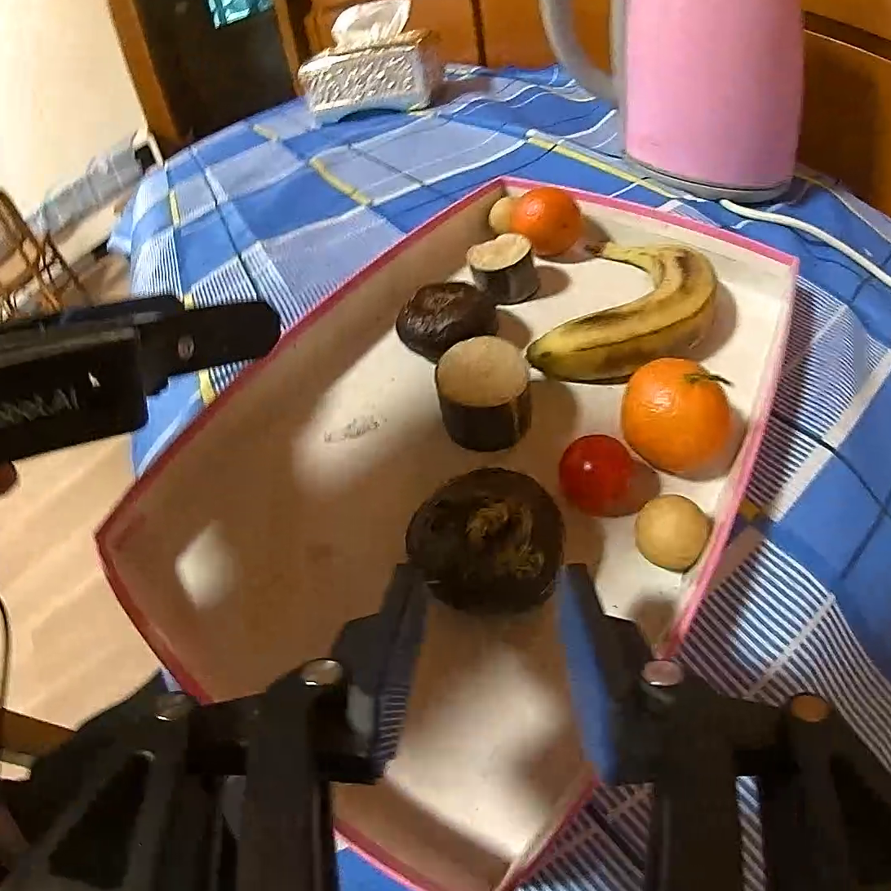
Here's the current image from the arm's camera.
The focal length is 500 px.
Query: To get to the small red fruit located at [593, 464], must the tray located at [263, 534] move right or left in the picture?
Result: right
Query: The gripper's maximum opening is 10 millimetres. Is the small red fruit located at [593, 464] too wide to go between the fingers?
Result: yes
